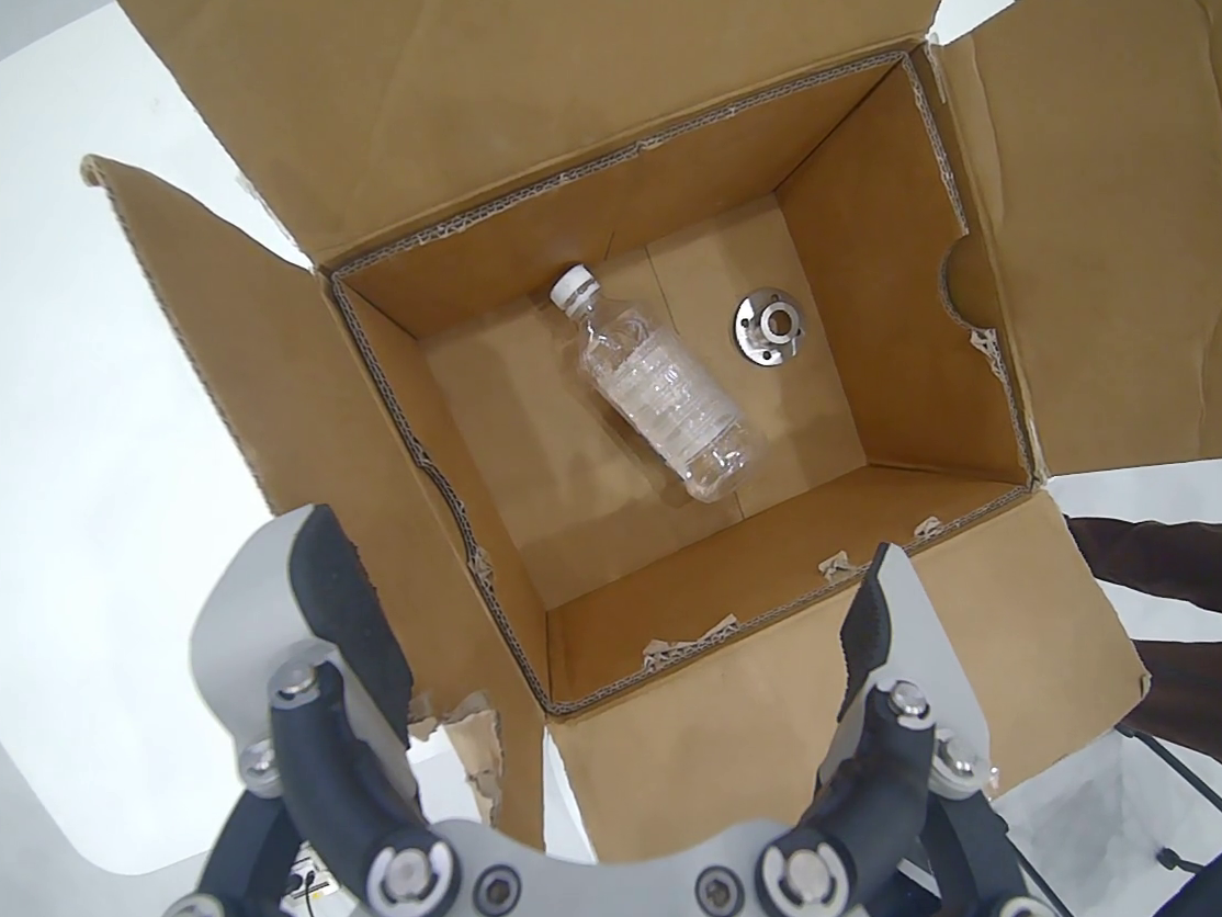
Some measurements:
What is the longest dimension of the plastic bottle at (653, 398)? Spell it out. Eighteen centimetres
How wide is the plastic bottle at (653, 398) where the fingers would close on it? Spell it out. Six centimetres
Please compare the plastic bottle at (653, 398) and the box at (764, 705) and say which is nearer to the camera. The box
